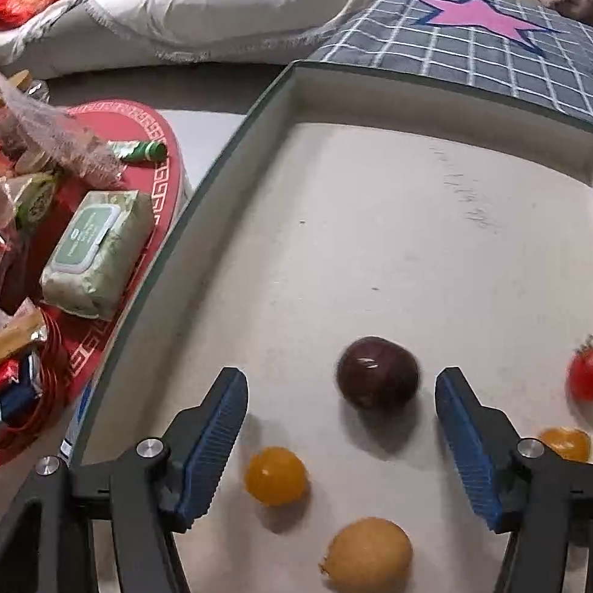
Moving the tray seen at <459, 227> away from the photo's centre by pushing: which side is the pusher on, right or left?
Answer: left
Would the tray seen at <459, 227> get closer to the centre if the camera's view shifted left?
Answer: no
